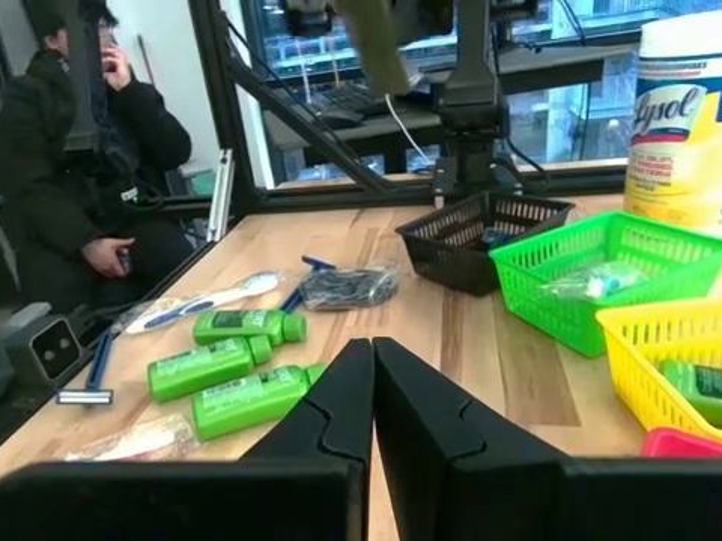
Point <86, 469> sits 33 millimeters from the camera.
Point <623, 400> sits 332 millimeters from the camera.
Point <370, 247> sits 625 millimeters from the camera.
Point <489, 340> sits 415 millimeters from the camera.
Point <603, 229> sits 489 millimeters from the camera.
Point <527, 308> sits 421 millimeters from the camera.
